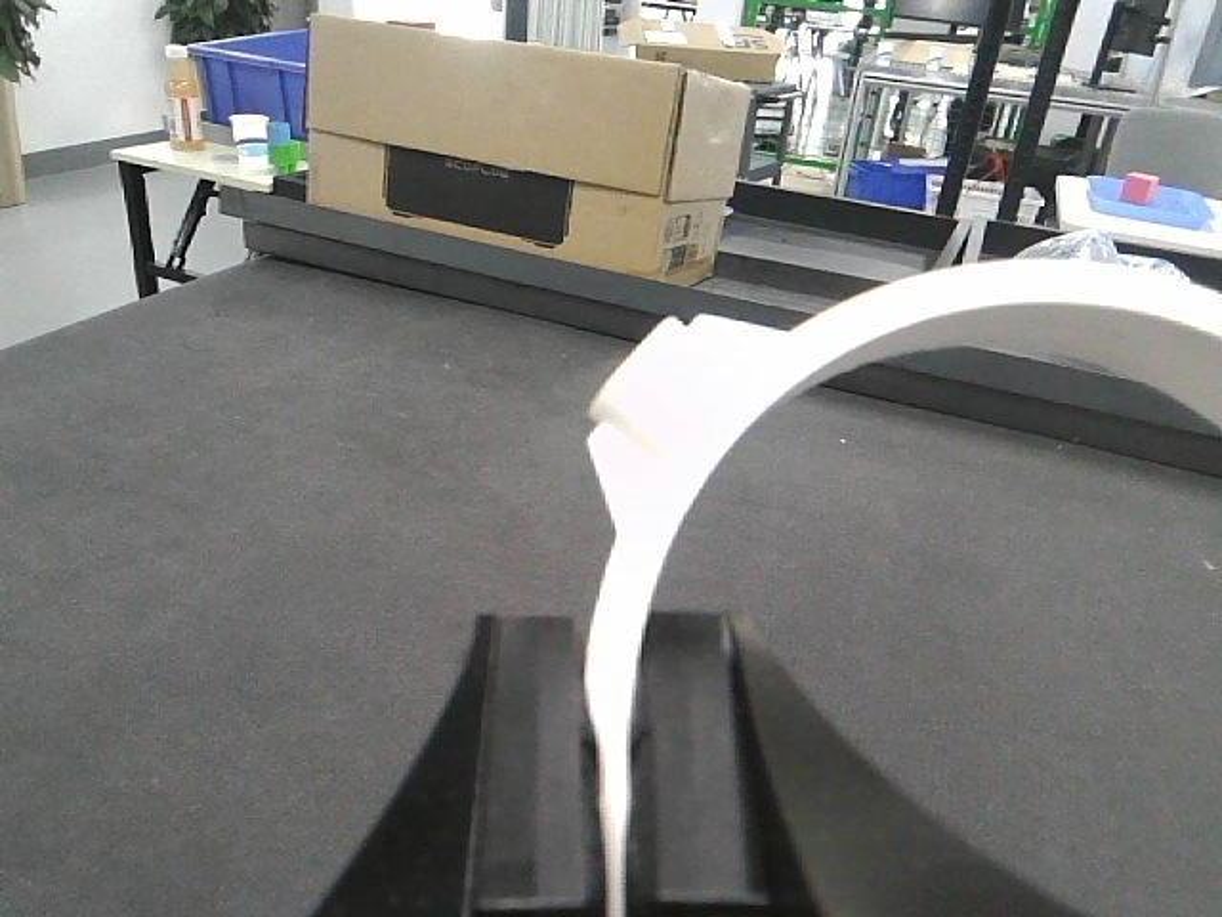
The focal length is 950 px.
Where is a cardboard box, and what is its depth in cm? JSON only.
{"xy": [596, 161], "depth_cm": 101.9}
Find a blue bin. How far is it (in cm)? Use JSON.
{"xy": [252, 71], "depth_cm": 180.2}
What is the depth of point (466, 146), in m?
1.073
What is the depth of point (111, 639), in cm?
58.1
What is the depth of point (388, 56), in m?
1.075
